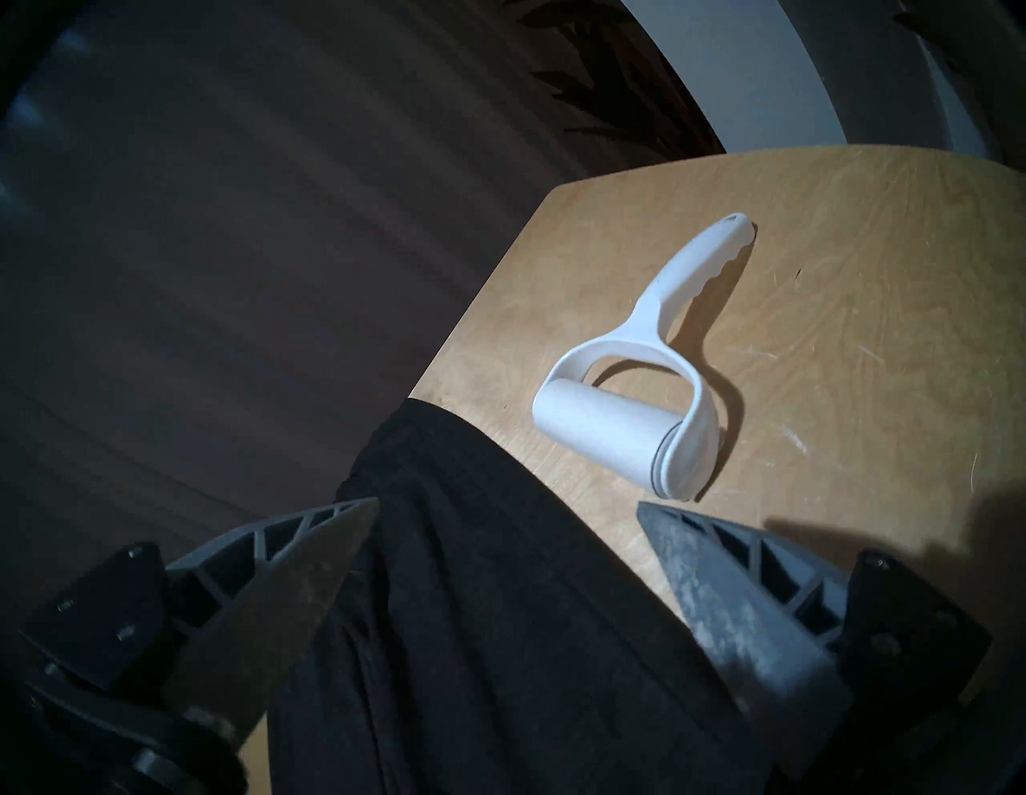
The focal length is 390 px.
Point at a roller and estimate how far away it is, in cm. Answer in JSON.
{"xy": [664, 451], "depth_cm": 17.3}
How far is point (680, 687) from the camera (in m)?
0.145
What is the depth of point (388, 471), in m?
0.442
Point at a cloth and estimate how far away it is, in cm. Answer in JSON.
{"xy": [489, 652], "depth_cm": 22.7}
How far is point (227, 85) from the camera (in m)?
0.729
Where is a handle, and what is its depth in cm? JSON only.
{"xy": [714, 247], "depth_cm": 22.3}
